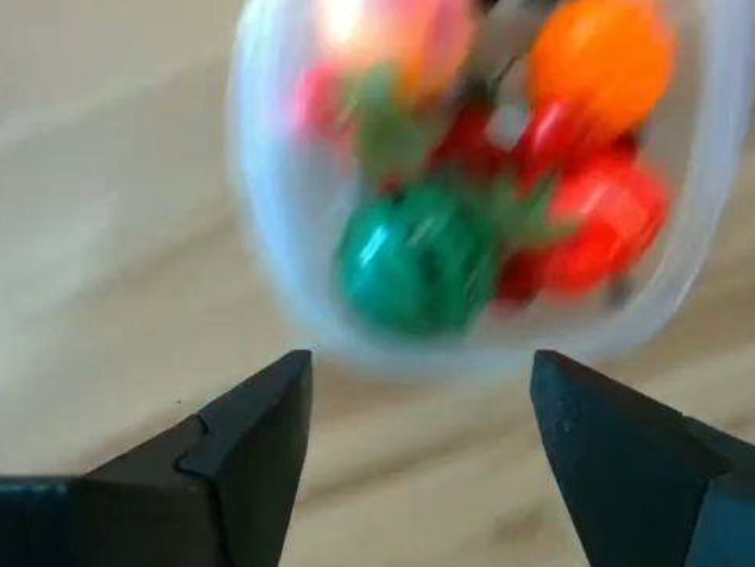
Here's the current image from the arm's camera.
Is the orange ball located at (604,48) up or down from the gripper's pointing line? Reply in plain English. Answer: To aim directly at the orange ball located at (604,48), the end effector must shift, in its own frame, up.
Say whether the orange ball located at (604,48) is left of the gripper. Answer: no
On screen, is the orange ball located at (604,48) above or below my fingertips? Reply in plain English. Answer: In the picture, the orange ball located at (604,48) is above the fingertips.
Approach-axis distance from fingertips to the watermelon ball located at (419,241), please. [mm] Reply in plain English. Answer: The forward distance from the fingertips along the tool axis to the watermelon ball located at (419,241) is 58 millimeters.
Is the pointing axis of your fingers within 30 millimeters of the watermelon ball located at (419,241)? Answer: yes
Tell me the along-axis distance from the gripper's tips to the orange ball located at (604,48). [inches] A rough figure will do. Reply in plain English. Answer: In the pointing direction, the distance still to close between the jaws and the orange ball located at (604,48) is 3 inches.
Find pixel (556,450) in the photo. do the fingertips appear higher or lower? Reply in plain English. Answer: The fingertips are higher in the photo.
